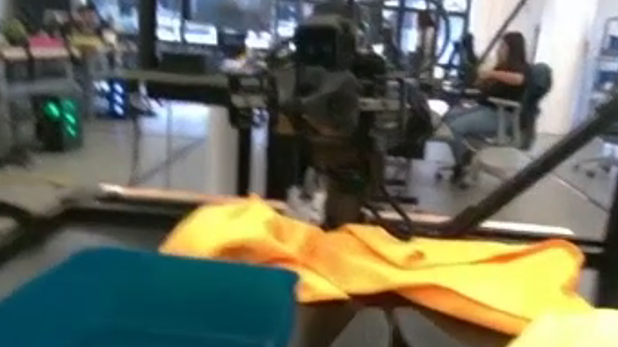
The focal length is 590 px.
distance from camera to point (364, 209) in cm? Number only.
78.8

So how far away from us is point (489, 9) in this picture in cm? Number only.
446.5

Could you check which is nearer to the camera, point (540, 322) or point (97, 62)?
point (540, 322)

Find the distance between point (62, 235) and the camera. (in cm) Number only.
73.0

